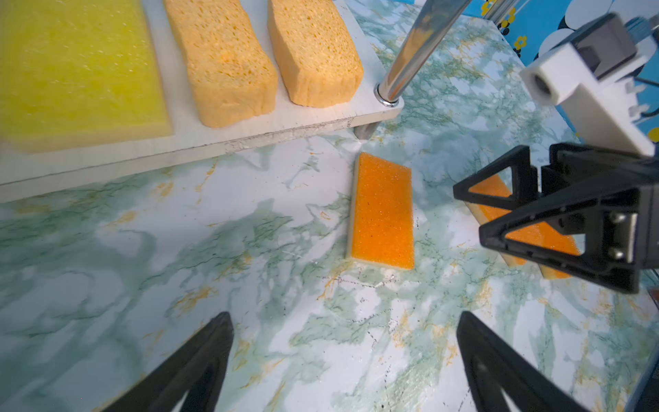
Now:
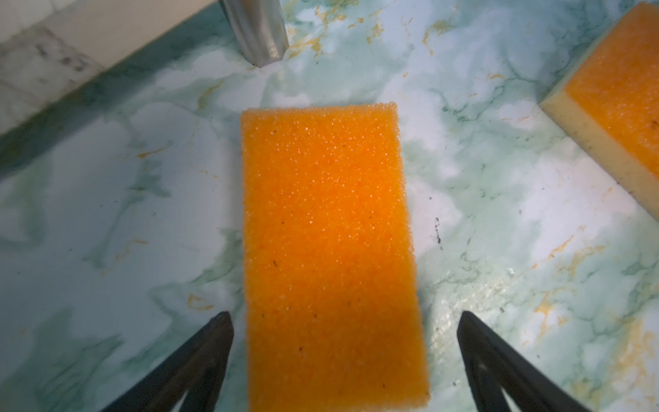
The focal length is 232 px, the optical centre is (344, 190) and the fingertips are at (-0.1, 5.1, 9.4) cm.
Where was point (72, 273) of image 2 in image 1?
[277, 186]
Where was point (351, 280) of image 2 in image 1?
[391, 219]
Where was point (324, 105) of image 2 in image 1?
[387, 160]
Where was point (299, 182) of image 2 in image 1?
[378, 180]
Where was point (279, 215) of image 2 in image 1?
[370, 189]
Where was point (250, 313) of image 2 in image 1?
[356, 217]
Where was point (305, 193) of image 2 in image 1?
[380, 185]
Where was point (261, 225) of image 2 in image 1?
[364, 190]
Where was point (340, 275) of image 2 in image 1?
[388, 216]
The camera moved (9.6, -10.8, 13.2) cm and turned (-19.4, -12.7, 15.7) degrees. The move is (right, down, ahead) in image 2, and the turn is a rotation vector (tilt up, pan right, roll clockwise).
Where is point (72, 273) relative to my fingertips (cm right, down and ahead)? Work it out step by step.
Same point in image 1: (277, 186)
Lens distortion: small
Without the rotation = (277, 186) rotated by (19.4, 12.7, -15.7) degrees = (318, 118)
Shift in x = 318 - 72 = 246 px
Pixels from centre = 318 - 344 = -26 px
Depth = (focal length * move right - pixels from centre * move ahead) / shift = (232 * 9.6 - (-26) * 13.2) / 246 = (2227.2 - (-343.2)) / 246 = 2570.4 / 246 = 10.4 cm
Right of the camera ~ -12.2 cm
Down from the camera ~ 3.5 cm
Offset = (right, down, depth) - fingertips = (-12.2, 3.5, 10.4) - (-0.1, 5.1, 9.4) = (-12.1, -1.6, 1.0) cm
If I closed now, would that point be between the fingertips? no
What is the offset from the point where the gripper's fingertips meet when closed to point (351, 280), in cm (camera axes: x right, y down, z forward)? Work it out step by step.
Same point in image 1: (391, 219)
Lens distortion: small
Without the rotation = (391, 219) rotated by (19.4, 12.7, -15.7) degrees = (445, 116)
Shift in y = 116 - 280 = -164 px
Pixels from centre = 116 - 190 = -74 px
Depth = (focal length * move down - pixels from centre * move ahead) / shift = (232 * (-10.8) - (-74) * 13.2) / (-164) = (-2505.6 - (-976.8)) / (-164) = -1528.8 / (-164) = 9.3 cm
Right of the camera ~ 0.3 cm
Down from the camera ~ 3.4 cm
Offset = (right, down, depth) - fingertips = (0.3, 3.4, 9.3) - (-0.1, 5.1, 9.4) = (0.4, -1.7, -0.1) cm
If I closed now, would that point be between the fingertips? maybe
